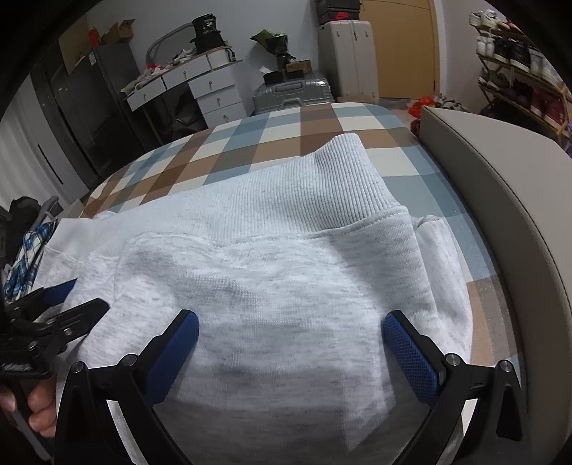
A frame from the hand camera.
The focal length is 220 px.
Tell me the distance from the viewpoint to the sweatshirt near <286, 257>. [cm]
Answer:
It's about 11.9 cm away.
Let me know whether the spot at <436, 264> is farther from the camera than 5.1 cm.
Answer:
Yes
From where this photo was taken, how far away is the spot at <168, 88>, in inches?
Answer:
It's 44.4 in away.
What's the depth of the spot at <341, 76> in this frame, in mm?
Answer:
Maybe 1092 mm.
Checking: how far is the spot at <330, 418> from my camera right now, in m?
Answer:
Close to 0.077 m.
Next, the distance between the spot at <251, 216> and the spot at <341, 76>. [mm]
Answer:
Just about 1504 mm.
